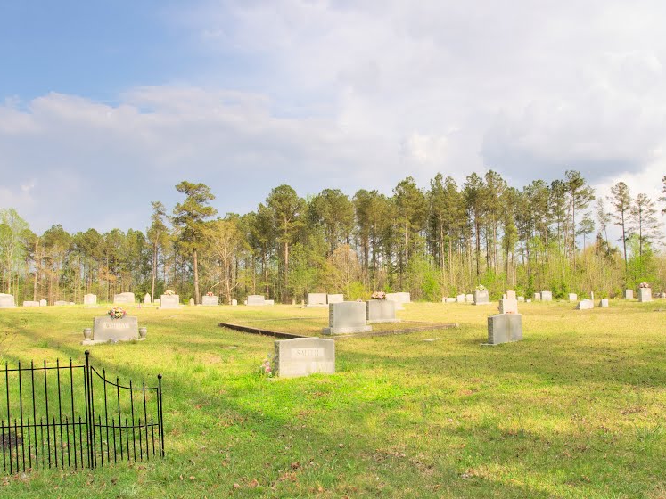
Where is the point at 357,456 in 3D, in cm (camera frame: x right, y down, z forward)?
(25, 213, 511)

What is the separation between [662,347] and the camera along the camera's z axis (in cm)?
1091

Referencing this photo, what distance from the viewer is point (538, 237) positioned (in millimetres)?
53436

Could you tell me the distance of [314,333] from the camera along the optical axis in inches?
650

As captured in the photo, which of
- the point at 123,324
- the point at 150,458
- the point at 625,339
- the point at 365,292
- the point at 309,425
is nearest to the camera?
the point at 150,458

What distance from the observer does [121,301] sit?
41.5 m

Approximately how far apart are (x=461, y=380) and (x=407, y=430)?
2.95 metres

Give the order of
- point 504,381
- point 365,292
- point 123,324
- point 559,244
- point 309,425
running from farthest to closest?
1. point 559,244
2. point 365,292
3. point 123,324
4. point 504,381
5. point 309,425

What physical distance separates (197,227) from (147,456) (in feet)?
166

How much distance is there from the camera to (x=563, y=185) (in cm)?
5708

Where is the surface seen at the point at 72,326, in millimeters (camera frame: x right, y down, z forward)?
(-9990, 2973, 19803)

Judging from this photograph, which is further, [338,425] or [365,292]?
[365,292]

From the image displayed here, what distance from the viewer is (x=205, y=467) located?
5.01 metres

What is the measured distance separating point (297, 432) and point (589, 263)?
5483 centimetres

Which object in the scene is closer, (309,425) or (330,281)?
(309,425)

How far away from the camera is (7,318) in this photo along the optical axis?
23.7 m

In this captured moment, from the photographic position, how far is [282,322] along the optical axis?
69.2 feet

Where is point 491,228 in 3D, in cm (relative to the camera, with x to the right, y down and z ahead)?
(1950, -257, 5988)

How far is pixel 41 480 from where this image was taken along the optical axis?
4.80 metres

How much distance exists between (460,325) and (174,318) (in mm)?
13686

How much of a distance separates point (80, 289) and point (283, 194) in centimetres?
3443

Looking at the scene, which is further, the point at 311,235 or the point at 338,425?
the point at 311,235

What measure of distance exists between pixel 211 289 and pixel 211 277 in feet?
4.34
